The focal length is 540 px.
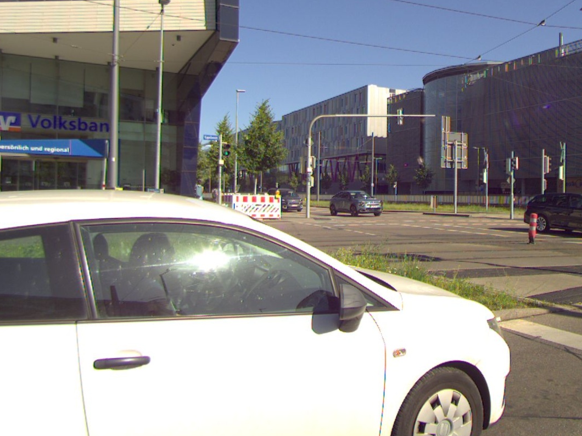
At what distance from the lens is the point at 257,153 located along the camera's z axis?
1420 inches

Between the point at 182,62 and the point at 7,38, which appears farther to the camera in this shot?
the point at 182,62

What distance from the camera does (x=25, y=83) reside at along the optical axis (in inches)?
1255

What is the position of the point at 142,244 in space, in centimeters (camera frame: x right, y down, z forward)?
(-72, 12, 278)

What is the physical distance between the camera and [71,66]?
32.7 m

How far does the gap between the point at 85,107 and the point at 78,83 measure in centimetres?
413

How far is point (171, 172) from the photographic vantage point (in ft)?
114

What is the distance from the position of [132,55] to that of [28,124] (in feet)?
26.6

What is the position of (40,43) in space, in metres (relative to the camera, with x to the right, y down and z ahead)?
(-12.85, -8.81, 29.49)

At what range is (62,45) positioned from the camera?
29909 millimetres

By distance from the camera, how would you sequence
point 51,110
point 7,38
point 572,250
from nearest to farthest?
point 572,250, point 7,38, point 51,110

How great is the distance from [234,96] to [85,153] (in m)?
12.2

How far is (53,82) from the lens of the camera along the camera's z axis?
32.4 meters

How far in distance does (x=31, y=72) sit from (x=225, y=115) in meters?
16.4

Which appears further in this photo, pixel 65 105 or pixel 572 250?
pixel 65 105

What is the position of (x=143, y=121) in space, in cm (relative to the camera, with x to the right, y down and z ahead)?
(-887, -571, 3406)

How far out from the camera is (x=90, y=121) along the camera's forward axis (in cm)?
3284

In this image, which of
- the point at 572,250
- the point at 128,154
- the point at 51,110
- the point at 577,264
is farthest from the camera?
the point at 128,154

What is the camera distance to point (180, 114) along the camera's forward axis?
31904 millimetres

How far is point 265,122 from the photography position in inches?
1469

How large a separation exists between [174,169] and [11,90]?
9.51 meters

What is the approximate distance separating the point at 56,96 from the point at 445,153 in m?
23.2

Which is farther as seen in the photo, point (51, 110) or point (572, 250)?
point (51, 110)
